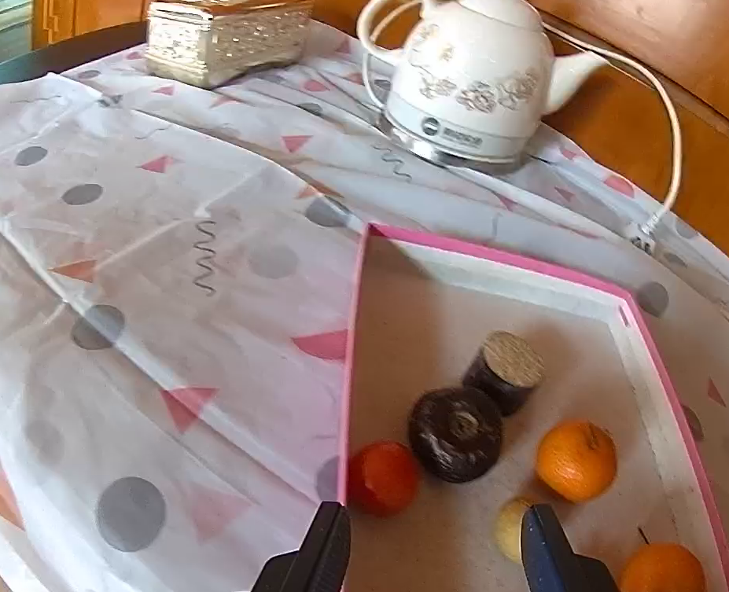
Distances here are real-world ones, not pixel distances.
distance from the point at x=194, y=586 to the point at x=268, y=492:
0.049 m
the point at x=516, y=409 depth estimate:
0.227 m
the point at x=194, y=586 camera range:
0.145 m
